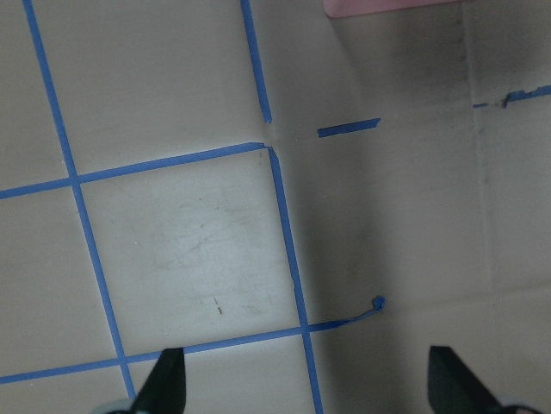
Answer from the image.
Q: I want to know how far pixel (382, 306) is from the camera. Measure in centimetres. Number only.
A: 50
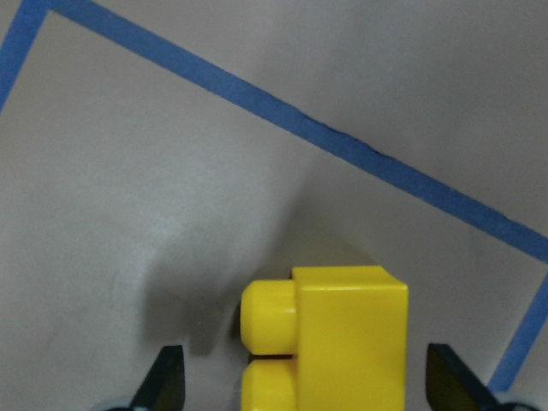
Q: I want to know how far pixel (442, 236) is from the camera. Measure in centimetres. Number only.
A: 17
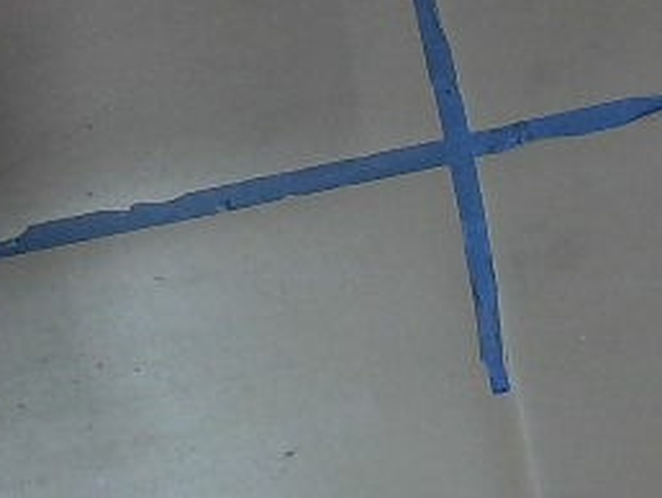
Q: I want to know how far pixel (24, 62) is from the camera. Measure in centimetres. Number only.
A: 48
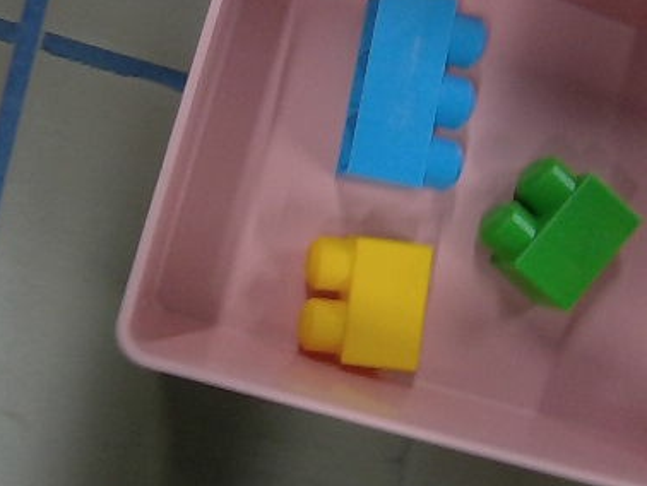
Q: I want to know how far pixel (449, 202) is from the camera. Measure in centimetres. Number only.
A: 42
